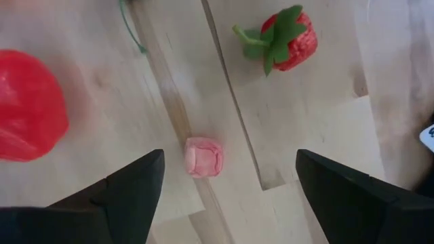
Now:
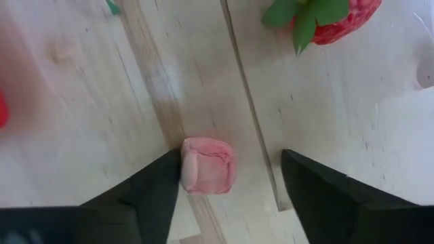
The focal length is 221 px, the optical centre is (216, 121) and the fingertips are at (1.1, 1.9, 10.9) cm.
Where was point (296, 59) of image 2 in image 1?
[266, 80]
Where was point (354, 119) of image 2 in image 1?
[312, 121]
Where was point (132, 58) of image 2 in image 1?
[153, 81]
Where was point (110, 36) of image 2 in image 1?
[138, 67]
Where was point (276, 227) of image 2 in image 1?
[260, 202]
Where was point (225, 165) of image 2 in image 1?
[215, 155]
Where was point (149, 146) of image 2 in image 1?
[165, 142]
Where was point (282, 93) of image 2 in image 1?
[260, 104]
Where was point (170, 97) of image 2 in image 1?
[180, 108]
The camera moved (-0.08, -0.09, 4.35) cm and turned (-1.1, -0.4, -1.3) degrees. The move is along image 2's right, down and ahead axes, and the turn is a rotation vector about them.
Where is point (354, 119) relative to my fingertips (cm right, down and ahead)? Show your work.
Same point in image 1: (312, 121)
Lens distortion: small
With the camera's turn undone = (312, 121) rotated by (1.1, 0.4, 1.3) degrees = (314, 119)
Parallax in x = 314 - 354 = -40 px
Pixels from centre = 314 - 216 = 98 px
Depth = (focal length * move right - pixels from centre * move ahead) / parallax = (221 * (-0.08) - 98 * 4.35) / (-40) = (-17.68 - 426.3) / (-40) = -443.98 / (-40) = 11.1 cm
Right of the camera = (x - centre x) * depth / focal length = (354 - 216) * 11.1 / 221 = 6.9 cm
Down from the camera = (y - centre y) * depth / focal length = (119 - 121) * 11.1 / 221 = -0.1 cm
From the fingertips = (right, down, depth) - fingertips = (6.9, -0.1, 11.1) - (1.1, 1.9, 10.9) = (5.8, -2.0, 0.2) cm
Would the fingertips close on that exact spot? no
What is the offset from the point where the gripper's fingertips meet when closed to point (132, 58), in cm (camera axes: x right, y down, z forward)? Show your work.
Same point in image 1: (153, 81)
Lens distortion: small
With the camera's turn undone = (153, 81) rotated by (1.1, 0.4, 1.3) degrees = (155, 75)
Parallax in x = 155 - 132 = 23 px
Pixels from centre = 155 - 216 = -61 px
Depth = (focal length * move right - pixels from centre * move ahead) / parallax = (221 * (-0.08) - (-61) * 4.35) / 23 = (-17.68 - (-265.35)) / 23 = 247.67 / 23 = 10.8 cm
Right of the camera = (x - centre x) * depth / focal length = (132 - 216) * 10.8 / 221 = -4.1 cm
Down from the camera = (y - centre y) * depth / focal length = (58 - 121) * 10.8 / 221 = -3.1 cm
From the fingertips = (right, down, depth) - fingertips = (-4.1, -3.1, 10.8) - (1.1, 1.9, 10.9) = (-5.2, -5.0, -0.1) cm
Would the fingertips close on that exact spot? no
